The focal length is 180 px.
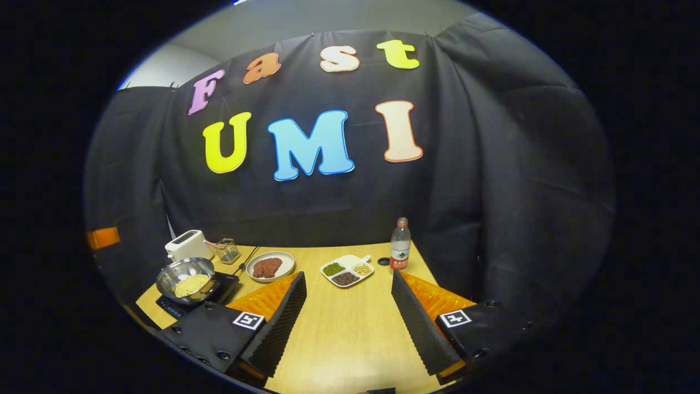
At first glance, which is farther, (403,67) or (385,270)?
(403,67)

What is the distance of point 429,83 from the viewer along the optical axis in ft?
2.205

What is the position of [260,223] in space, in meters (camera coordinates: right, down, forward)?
(-0.427, 0.142, 0.776)

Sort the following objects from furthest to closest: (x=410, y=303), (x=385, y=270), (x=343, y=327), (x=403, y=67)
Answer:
1. (x=403, y=67)
2. (x=385, y=270)
3. (x=343, y=327)
4. (x=410, y=303)

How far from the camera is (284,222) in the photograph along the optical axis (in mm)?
775

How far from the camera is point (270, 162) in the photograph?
723 millimetres

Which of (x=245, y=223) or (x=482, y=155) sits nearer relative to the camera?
(x=482, y=155)

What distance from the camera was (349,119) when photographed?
2.302ft

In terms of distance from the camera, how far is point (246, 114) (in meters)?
0.674

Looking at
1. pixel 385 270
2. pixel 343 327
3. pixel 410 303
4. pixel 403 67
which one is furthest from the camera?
pixel 403 67

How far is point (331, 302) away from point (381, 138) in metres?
0.715

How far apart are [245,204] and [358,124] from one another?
2.187ft

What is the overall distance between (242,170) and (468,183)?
103.3cm

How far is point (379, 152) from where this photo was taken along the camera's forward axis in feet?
2.400

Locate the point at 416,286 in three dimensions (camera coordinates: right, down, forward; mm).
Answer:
(50, 76, 113)

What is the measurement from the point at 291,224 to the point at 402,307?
28.92 inches

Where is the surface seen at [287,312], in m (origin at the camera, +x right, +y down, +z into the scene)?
(-0.040, 0.084, 0.088)

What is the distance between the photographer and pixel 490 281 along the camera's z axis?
19.54 inches

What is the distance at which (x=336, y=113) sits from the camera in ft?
2.277

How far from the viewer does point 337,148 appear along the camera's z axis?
71.9 cm

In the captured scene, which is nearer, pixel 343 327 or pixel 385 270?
pixel 343 327

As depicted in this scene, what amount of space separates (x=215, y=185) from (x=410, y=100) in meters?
1.076

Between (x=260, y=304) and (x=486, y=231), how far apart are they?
815mm
